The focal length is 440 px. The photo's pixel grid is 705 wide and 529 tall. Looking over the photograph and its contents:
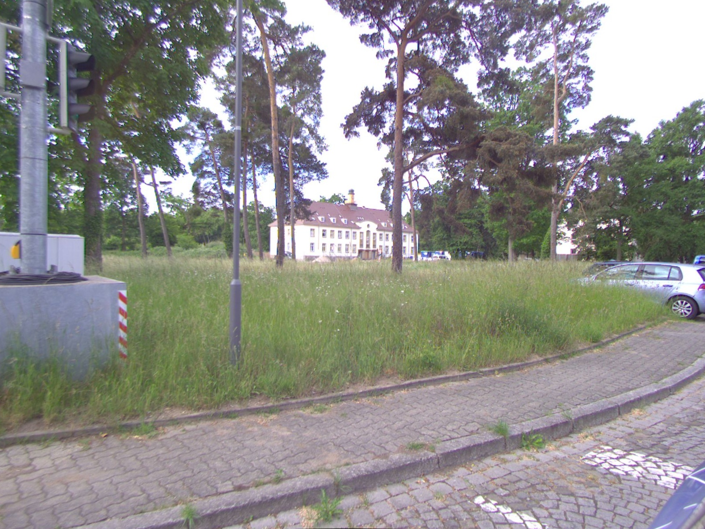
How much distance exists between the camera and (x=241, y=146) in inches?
174

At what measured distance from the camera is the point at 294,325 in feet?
21.1

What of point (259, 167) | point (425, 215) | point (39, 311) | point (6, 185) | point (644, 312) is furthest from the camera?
point (259, 167)

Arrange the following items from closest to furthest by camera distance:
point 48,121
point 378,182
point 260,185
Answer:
point 48,121, point 260,185, point 378,182

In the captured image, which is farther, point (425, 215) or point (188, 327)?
point (425, 215)

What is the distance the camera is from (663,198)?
237 feet

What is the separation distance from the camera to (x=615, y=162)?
5311cm

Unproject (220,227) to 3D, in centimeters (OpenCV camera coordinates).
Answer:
(-1638, -441, 5410)

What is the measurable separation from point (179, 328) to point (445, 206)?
1411cm

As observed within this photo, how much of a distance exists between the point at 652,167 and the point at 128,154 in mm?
67590

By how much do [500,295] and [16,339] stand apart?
6073 mm

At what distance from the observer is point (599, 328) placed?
7.31m

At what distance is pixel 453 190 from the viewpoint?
19.8m

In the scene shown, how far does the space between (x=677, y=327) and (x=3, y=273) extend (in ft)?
37.3

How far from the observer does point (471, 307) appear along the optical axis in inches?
258

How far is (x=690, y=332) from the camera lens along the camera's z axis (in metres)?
8.62

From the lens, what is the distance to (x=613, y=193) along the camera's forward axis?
56.2m

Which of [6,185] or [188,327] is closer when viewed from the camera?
[188,327]

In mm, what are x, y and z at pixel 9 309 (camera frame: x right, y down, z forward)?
(-2963, 376, 3769)

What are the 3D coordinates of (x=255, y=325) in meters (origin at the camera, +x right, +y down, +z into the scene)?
(-1.37, 0.83, 6.19)

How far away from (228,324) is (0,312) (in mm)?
2503

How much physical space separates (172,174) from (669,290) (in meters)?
18.0

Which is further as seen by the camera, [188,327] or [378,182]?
[378,182]
